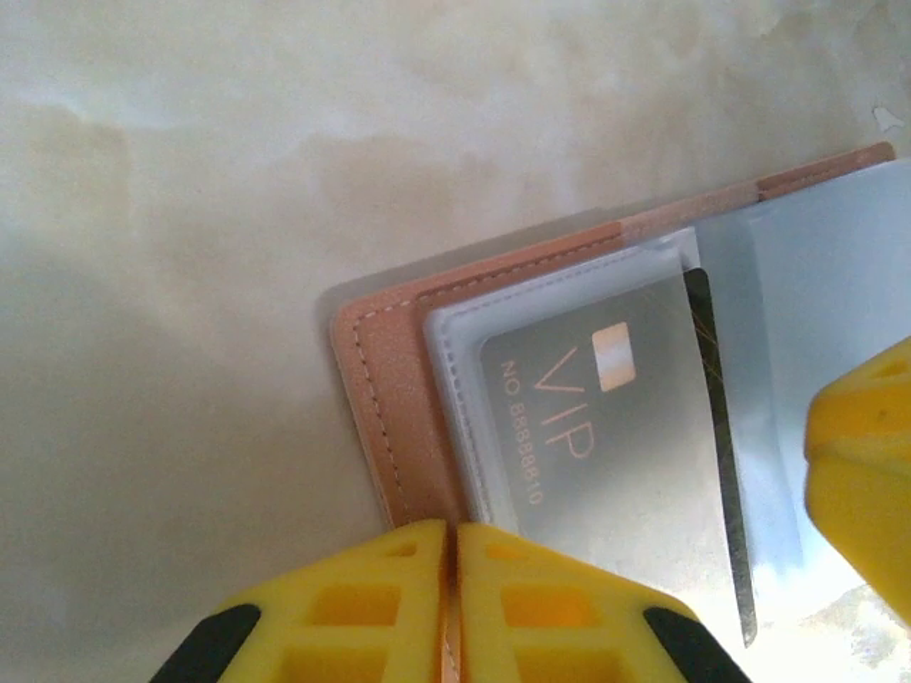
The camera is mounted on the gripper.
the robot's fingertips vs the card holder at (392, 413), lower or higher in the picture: lower
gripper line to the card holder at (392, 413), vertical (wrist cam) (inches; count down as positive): -1
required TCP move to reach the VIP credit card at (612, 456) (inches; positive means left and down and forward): -1, +0, +1
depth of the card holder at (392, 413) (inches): 4
